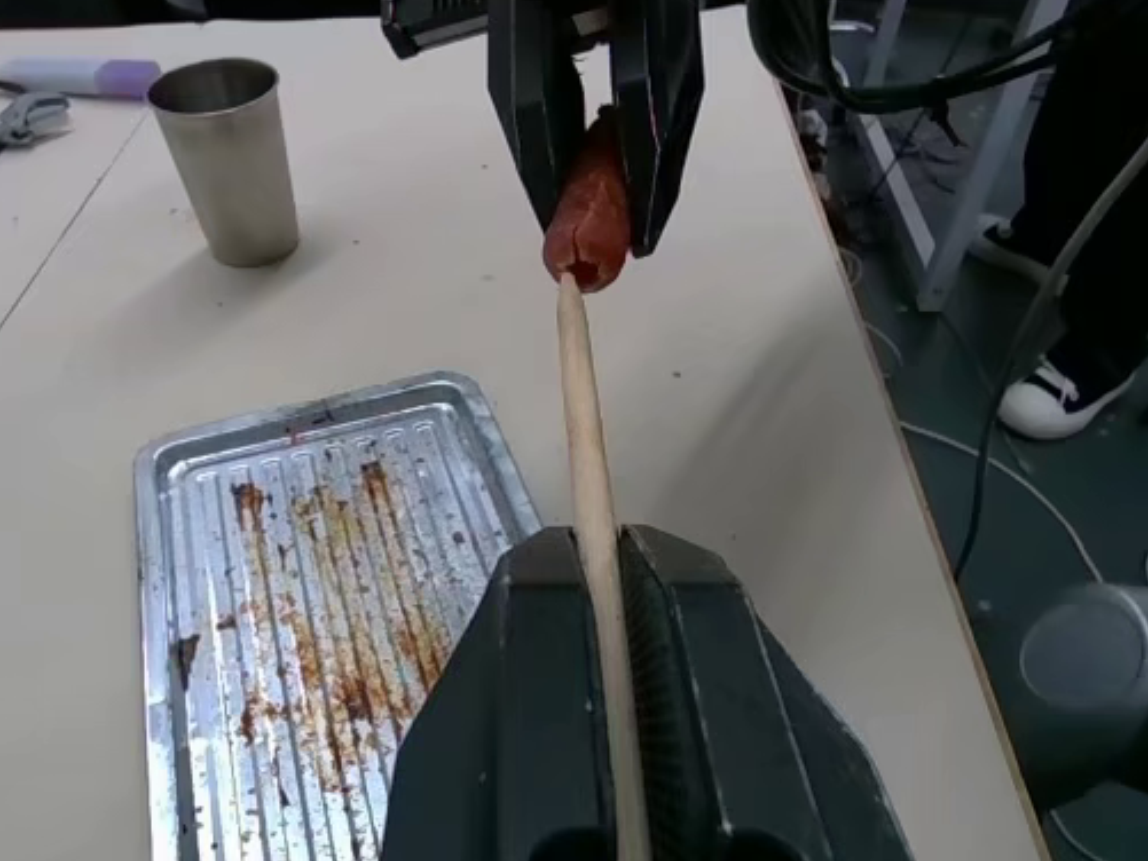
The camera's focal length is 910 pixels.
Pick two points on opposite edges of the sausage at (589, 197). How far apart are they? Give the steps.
Physical span: about 1.3 cm
Edge pixels: (564, 189), (629, 211)
Span in the image = sqrt((629 - 564)^2 + (211 - 189)^2) = 69 px
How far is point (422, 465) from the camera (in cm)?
35.0
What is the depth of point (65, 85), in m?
0.61
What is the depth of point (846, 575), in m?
0.31
